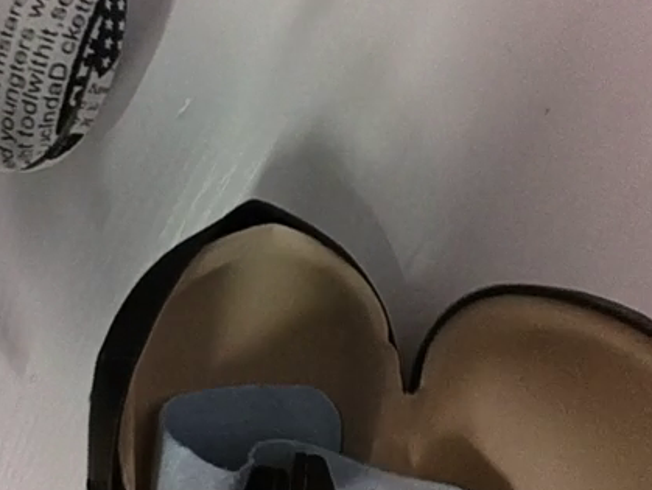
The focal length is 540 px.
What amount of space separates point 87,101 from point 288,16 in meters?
0.044

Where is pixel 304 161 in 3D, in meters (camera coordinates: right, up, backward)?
(-0.004, 0.017, -0.105)

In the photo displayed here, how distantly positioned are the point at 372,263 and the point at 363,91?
1.32 inches

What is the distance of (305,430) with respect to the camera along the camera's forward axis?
0.090 m

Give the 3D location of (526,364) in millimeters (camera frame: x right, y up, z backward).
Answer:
(34, -20, -85)

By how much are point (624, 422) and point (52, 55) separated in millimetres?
121

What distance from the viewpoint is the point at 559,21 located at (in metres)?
0.087

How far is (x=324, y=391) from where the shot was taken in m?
0.093

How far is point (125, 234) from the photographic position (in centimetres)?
12.0

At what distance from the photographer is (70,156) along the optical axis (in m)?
0.122

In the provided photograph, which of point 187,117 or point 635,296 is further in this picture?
point 187,117

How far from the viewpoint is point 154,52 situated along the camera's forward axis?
111mm

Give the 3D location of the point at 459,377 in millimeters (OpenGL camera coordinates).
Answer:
(23, -23, -89)

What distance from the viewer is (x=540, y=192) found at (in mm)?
93

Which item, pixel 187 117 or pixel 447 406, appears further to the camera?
pixel 187 117

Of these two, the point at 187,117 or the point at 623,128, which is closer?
the point at 623,128

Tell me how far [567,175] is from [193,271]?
2.66 inches

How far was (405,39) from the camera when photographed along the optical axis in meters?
0.096

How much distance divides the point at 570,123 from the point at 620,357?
1.66 inches

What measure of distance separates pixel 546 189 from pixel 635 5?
40mm

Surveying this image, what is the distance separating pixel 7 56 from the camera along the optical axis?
0.082 metres
